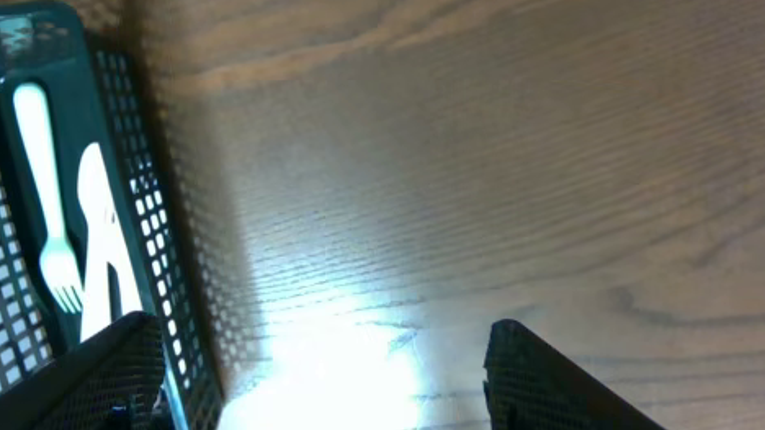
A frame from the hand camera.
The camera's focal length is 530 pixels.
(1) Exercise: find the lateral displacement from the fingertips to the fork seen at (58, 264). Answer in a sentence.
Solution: Measured left/right from the fingertips, the fork seen at (58, 264) sits 17.7cm left.
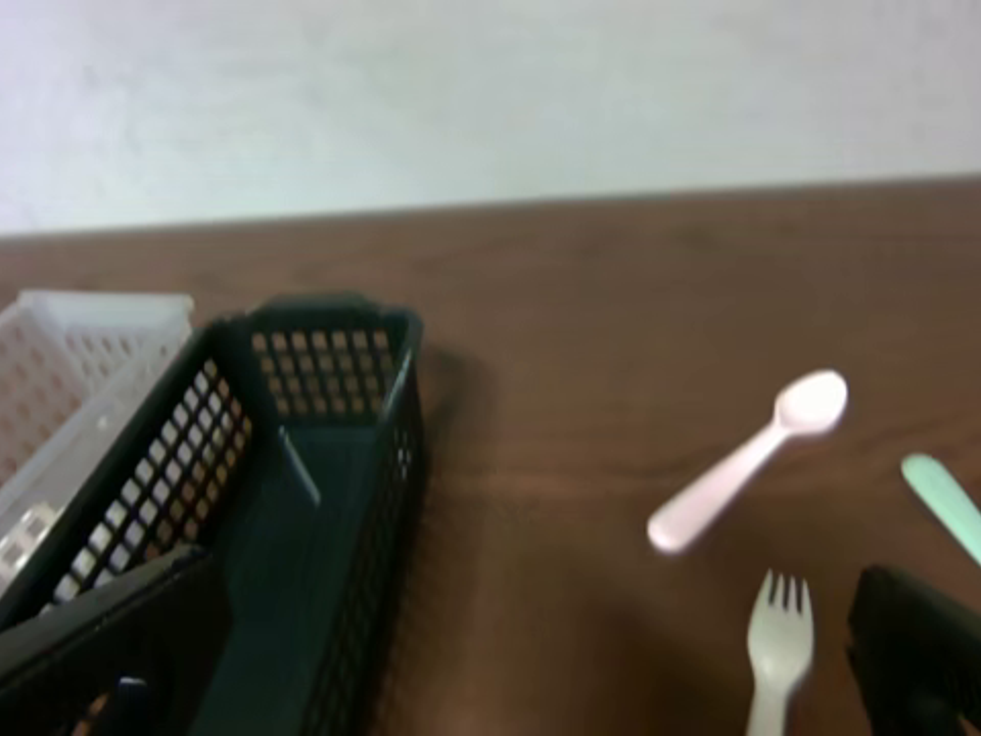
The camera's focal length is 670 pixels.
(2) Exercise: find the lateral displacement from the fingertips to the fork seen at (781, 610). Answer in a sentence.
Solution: Measured left/right from the fingertips, the fork seen at (781, 610) sits 11.2cm right.
